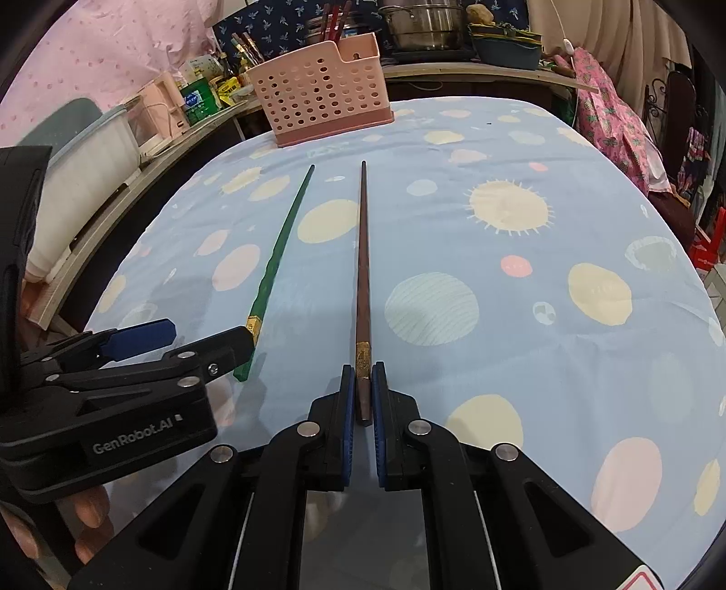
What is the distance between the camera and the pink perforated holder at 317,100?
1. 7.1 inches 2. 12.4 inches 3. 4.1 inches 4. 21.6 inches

2.

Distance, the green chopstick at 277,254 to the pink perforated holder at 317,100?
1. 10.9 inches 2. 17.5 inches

1.

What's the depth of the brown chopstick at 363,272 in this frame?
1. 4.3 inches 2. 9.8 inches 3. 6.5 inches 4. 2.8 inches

3.

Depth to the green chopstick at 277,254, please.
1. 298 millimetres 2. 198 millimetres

2.

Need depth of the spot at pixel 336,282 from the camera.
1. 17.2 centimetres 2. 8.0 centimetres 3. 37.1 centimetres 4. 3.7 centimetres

1.

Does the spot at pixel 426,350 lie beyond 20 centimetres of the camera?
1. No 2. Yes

1.

